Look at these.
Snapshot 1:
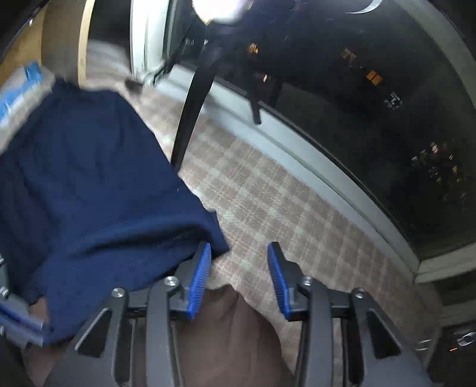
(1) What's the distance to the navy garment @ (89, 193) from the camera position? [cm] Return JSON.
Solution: {"result_cm": 19}
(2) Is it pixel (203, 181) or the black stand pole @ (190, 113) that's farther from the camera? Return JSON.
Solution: {"result": "pixel (203, 181)"}
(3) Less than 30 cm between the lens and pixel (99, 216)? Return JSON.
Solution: {"result": true}
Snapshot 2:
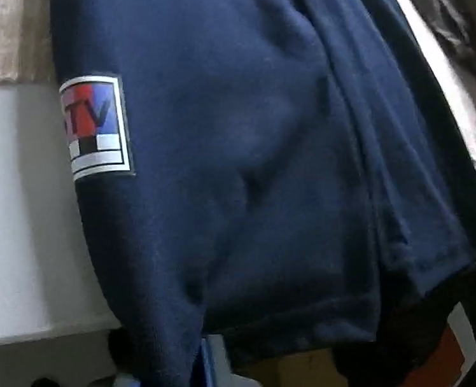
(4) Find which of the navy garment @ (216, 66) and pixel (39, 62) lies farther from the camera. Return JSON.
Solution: {"result": "navy garment @ (216, 66)"}
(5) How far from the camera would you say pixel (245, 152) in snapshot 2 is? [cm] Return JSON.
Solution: {"result_cm": 14}
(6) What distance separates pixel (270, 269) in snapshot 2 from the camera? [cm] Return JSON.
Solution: {"result_cm": 14}
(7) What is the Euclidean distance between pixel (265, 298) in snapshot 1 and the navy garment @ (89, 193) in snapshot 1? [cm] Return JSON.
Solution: {"result_cm": 28}
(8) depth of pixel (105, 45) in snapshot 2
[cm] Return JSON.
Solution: {"result_cm": 11}
